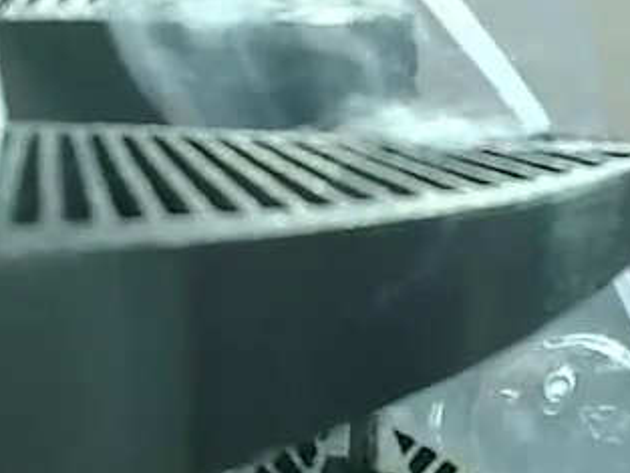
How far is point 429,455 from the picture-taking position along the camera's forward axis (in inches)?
4.59

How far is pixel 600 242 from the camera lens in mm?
78

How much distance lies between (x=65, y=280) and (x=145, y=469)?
0.02 m

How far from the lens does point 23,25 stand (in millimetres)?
109

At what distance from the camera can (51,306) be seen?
5.7 centimetres

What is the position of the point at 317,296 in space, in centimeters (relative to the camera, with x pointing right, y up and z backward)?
(0.0, -0.4, -6.5)

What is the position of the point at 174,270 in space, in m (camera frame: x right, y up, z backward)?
(-0.009, -0.002, -0.060)

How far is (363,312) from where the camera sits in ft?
0.22

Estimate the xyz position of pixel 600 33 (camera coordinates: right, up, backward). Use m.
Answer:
(0.137, 0.099, -0.427)

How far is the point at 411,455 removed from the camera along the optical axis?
115 mm

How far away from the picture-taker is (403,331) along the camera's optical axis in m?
0.07

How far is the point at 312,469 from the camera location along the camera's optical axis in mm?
114

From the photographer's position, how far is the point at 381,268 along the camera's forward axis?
6.7 centimetres
